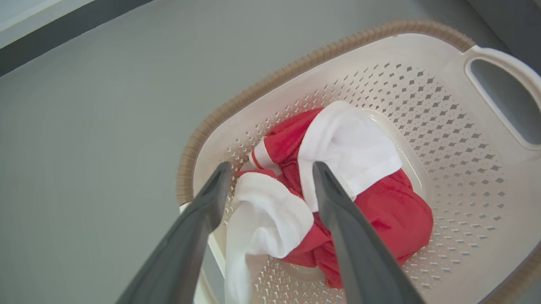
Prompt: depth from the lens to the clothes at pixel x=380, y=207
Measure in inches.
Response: 8.0 inches.

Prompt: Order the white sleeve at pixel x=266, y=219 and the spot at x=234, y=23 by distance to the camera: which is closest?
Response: The white sleeve at pixel x=266, y=219.

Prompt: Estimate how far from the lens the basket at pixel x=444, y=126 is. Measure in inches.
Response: 9.2 inches.

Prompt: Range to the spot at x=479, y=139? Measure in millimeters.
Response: 205 millimeters.

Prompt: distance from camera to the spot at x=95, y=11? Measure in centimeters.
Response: 34.4 centimeters.

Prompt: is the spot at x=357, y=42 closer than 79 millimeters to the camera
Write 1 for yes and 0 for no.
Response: 0

